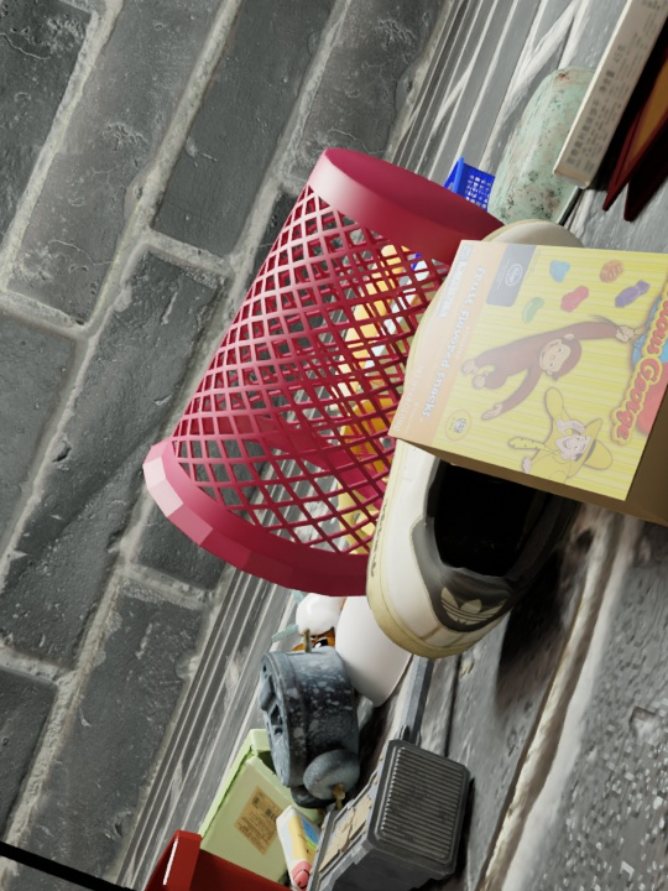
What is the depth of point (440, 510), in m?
0.51
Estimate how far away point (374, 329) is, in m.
1.08
